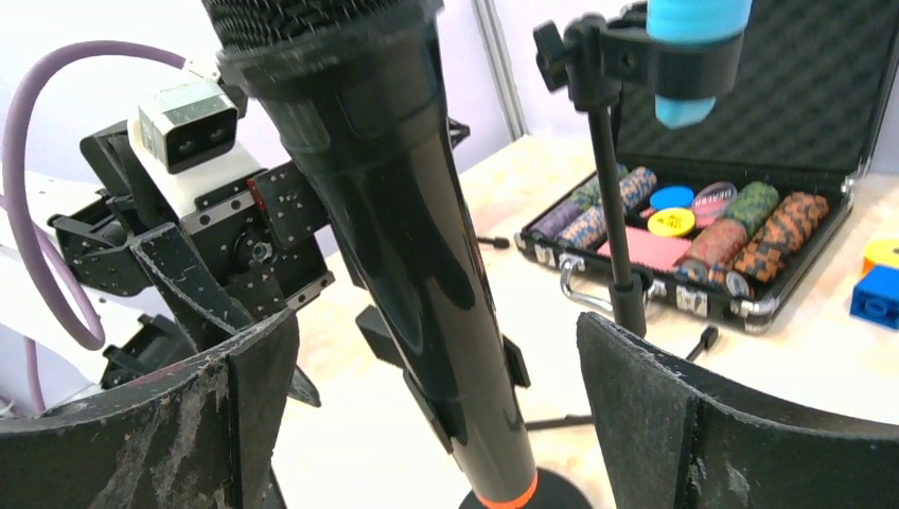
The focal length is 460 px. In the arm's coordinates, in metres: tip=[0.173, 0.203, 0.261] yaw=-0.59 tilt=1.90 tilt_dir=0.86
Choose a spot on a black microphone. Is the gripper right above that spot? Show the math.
Black microphone: at (413, 244)
Where the gripper would land: (478, 414)
Error right in the image ≈ 0.006 m (measured parallel to the ground, though from here the point appears left of the landing spot)
Error up in the image ≈ -0.015 m (measured parallel to the ground, though from here the point appears above the landing spot)
Image right, in the arm's axes = (cos(yaw), sin(yaw)) = (cos(-0.59), sin(-0.59)) = (0.831, -0.556)
Image up, in the arm's axes = (-sin(yaw), cos(yaw)) = (0.556, 0.831)
Move = error right × image right + error up × image up = 0.006 × (0.831, -0.556) + (-0.015) × (0.556, 0.831) = (-0.003, -0.016) m
Goal = tip + move = (0.173, 0.203) + (-0.003, -0.016) = (0.170, 0.187) m
Distance to move = √((-0.003)² + (-0.016)²) = 0.016 m
Lined up (within 0.02 m)? 0.016 < 0.02, so yes
